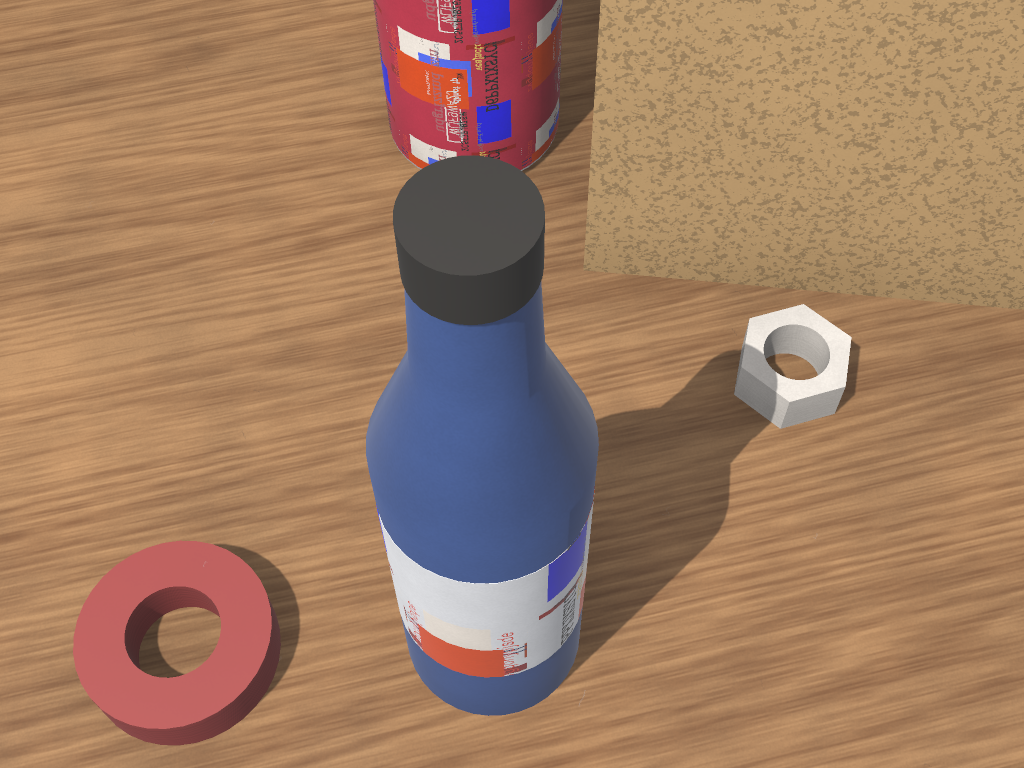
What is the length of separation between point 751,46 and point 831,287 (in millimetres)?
135

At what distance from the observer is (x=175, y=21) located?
0.611 meters

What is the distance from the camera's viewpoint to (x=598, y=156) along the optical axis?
47.5cm

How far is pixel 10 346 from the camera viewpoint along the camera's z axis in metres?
0.518

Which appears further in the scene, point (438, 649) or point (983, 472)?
point (983, 472)

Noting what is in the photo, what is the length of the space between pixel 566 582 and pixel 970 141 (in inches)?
8.36

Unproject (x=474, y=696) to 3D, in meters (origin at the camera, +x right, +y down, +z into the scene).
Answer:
(-0.012, 0.101, 0.424)

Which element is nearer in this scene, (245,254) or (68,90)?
(245,254)

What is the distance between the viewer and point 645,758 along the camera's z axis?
0.433 metres

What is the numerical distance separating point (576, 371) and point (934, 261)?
0.471 feet

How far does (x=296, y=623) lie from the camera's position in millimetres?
458

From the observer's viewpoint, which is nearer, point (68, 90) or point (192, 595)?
point (192, 595)

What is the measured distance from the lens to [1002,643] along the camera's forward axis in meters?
0.452

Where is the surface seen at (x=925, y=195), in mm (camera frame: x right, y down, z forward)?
(149, -68, 472)

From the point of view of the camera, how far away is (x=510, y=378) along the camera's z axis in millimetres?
286

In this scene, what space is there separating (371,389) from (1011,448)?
243 mm

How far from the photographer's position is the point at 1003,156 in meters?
0.451
